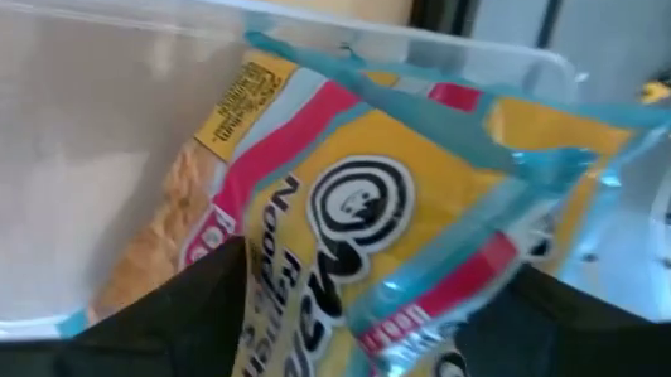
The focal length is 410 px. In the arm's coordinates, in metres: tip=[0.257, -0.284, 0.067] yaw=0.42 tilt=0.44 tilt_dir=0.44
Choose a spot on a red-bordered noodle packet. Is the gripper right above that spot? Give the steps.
Red-bordered noodle packet: at (357, 238)
Spot straight below the gripper: (240, 175)
Error right in the picture ≈ -0.007 m (as if seen from straight overhead; perspective puts the point's pixel right of the landing spot)
Error up in the picture ≈ 0.018 m (as if seen from straight overhead; perspective puts the point's pixel below the landing spot)
Picture right, in the arm's axes = (cos(yaw), sin(yaw)) = (cos(0.42), sin(0.42)) = (0.913, 0.408)
Picture up, in the arm's axes = (-sin(yaw), cos(yaw)) = (-0.408, 0.913)
Move = error right × picture right + error up × picture up = -0.007 × (0.913, 0.408) + 0.018 × (-0.408, 0.913) = (-0.014, 0.014) m
Target = tip + move = (0.257, -0.284) + (-0.014, 0.014) = (0.243, -0.270) m
Distance to move = √((-0.014)² + 0.014²) = 0.01980 m
Lined up (within 0.02 m)? 0.01980 < 0.02, so yes
